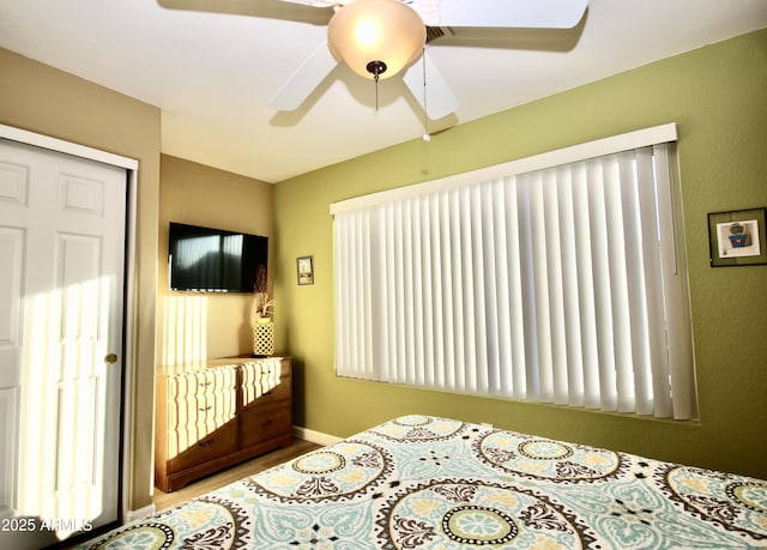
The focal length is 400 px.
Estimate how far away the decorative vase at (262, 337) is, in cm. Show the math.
Endpoints: (263, 318), (263, 356)
Physical span ≈ 35.9 cm
Apparent span = 356 - 318 = 38 px
Depth = focal length * physical span / apparent span = 400 * 35.9 / 38 = 377.9 cm
